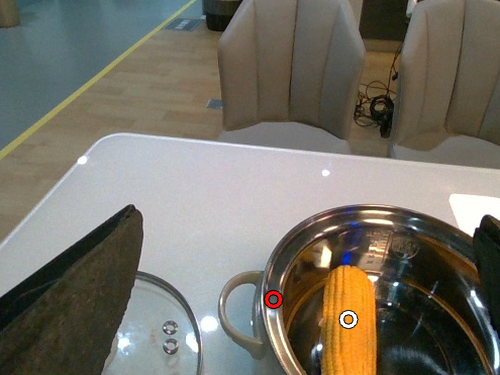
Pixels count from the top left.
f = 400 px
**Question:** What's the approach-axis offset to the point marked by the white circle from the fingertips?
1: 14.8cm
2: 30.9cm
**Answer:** 1: 14.8cm

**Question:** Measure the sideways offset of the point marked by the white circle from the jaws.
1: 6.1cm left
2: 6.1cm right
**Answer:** 2: 6.1cm right

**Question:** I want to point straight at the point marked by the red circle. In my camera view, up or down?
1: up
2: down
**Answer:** 2: down

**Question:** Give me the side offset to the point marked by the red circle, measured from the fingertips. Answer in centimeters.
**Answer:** 0.6cm left.

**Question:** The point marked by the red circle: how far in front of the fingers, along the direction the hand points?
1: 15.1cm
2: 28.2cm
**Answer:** 1: 15.1cm

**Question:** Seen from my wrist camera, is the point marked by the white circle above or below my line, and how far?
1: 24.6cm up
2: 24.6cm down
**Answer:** 2: 24.6cm down

